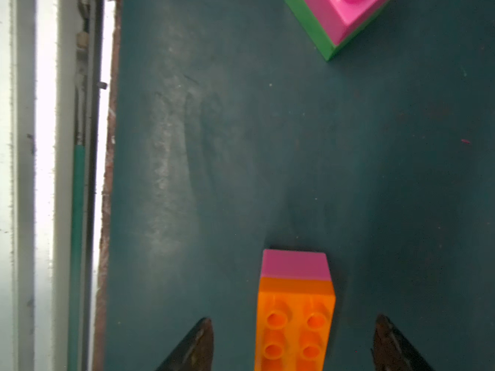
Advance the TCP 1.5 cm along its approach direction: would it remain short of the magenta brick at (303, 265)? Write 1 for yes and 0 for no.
1

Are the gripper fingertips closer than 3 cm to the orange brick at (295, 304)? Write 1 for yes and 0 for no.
1

